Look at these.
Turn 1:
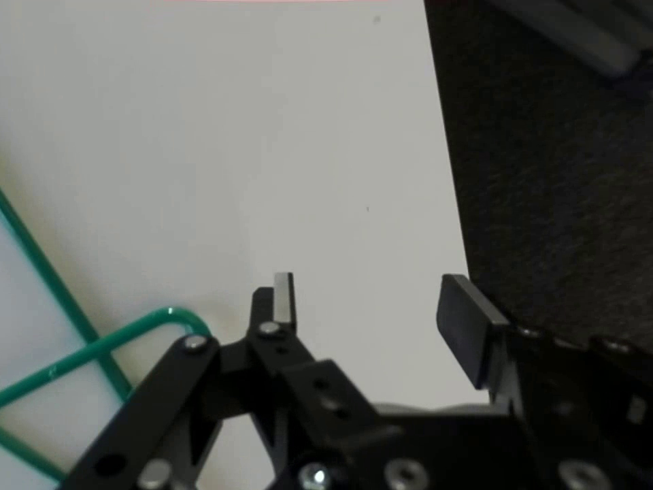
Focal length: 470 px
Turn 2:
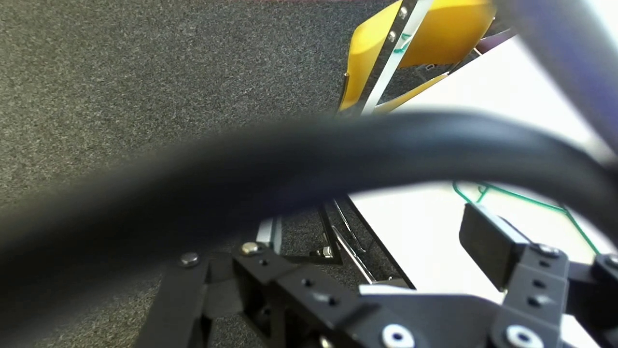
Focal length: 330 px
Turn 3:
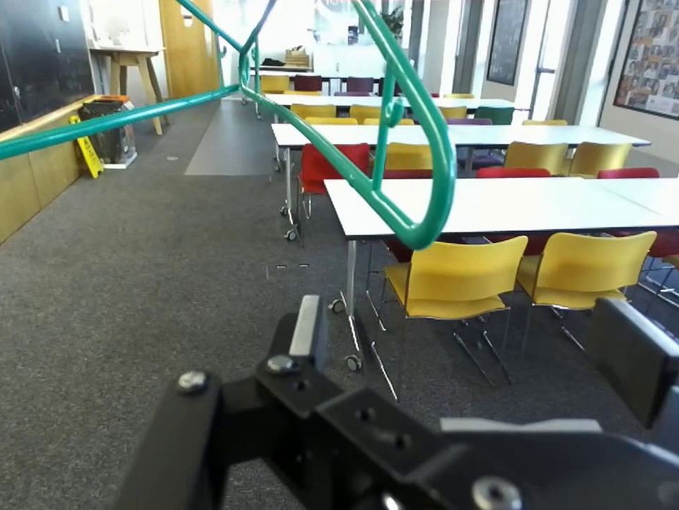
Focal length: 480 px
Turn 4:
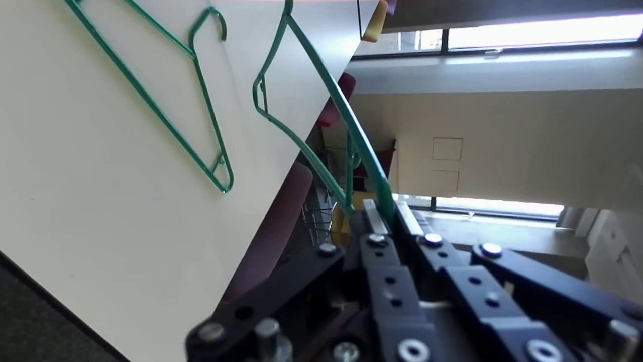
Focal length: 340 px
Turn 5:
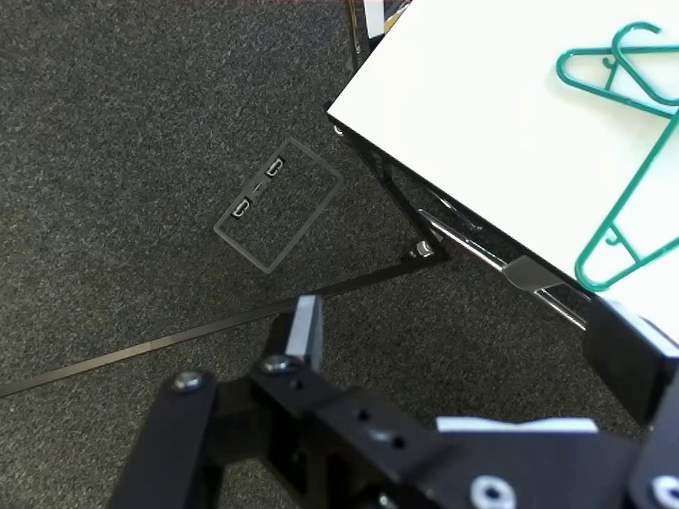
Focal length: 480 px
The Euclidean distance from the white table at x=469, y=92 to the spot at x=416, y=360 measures 32 inches.
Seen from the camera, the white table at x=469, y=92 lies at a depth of 22 inches.
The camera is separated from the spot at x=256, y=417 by 4 inches.
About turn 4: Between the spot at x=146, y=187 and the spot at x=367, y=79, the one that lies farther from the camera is the spot at x=367, y=79.
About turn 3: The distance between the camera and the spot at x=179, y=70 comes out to 281 inches.
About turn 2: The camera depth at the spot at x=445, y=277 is 23 inches.
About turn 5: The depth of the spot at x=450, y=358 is 48 inches.
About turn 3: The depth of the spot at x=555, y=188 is 98 inches.
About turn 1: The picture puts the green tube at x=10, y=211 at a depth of 9 inches.
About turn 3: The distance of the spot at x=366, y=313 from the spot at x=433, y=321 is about 15 inches.
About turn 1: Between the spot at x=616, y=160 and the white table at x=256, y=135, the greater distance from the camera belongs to the spot at x=616, y=160.
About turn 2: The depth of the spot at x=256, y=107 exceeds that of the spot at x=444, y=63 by 19 inches.
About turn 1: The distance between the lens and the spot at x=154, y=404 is 4 inches.
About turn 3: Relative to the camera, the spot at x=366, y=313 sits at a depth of 107 inches.
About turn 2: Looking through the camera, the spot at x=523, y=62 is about 31 inches away.
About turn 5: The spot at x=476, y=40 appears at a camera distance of 22 inches.
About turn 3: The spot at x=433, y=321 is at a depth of 106 inches.
